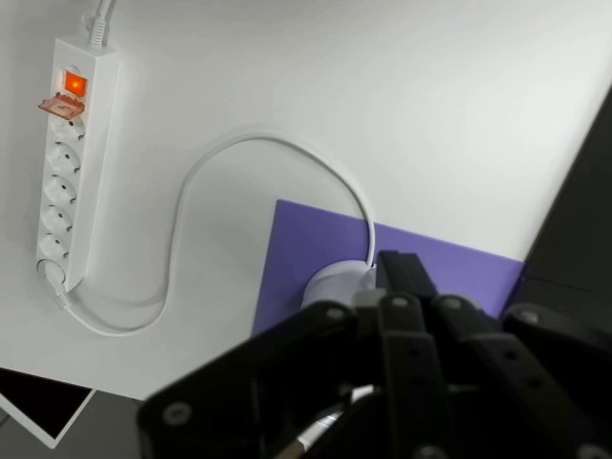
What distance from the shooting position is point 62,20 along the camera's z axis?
49.4 centimetres

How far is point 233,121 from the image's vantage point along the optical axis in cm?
51.1

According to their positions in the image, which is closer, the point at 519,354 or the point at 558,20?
the point at 519,354

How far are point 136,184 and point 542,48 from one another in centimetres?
45.9

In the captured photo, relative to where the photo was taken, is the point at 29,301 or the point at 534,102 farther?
the point at 29,301

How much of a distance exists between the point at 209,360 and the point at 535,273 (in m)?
0.457

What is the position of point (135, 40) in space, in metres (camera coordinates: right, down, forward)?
(-0.177, -0.196, 0.491)

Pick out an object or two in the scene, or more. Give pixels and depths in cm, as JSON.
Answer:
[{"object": "plug", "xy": [54, 272], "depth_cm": 60.3}, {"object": "pwr strip", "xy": [85, 172], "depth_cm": 54.3}]

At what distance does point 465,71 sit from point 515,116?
6.7cm

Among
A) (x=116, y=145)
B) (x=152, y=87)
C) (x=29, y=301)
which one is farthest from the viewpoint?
(x=29, y=301)

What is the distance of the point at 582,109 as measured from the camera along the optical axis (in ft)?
1.449

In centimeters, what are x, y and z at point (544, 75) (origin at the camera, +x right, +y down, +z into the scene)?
(22.3, -14.4, 43.5)

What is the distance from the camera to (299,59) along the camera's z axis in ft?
1.539

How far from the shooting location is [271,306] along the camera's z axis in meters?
0.619

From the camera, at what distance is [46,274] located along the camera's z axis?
602mm

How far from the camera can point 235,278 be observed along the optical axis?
61.0cm

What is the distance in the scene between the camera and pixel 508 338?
0.337 ft

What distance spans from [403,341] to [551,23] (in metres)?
0.425
